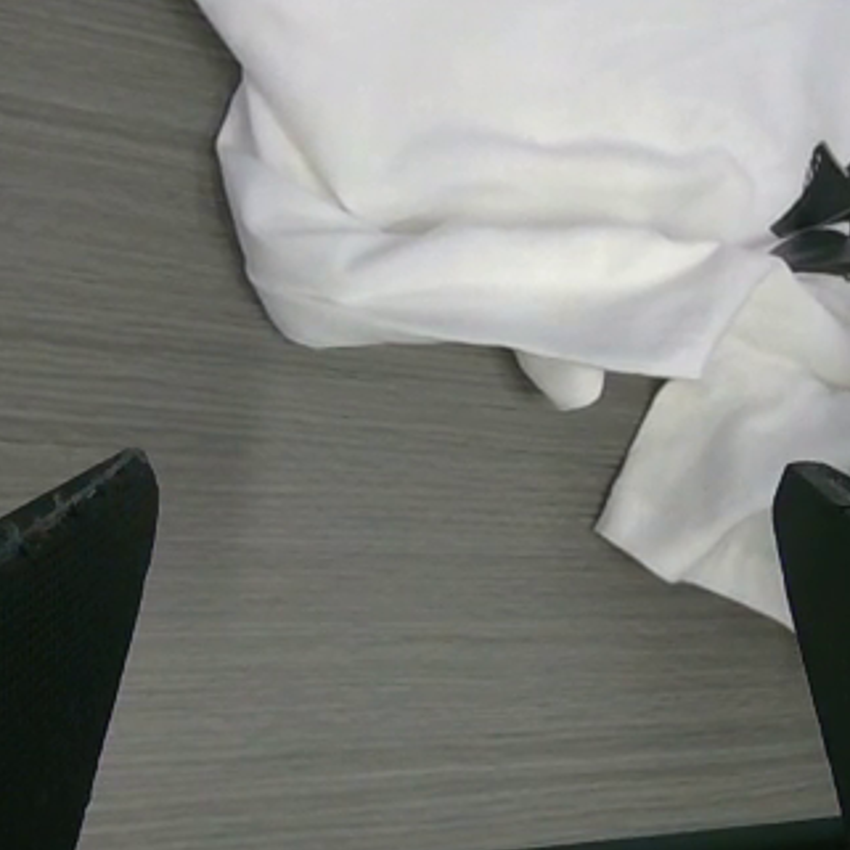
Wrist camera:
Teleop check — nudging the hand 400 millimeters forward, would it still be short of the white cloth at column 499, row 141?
No.
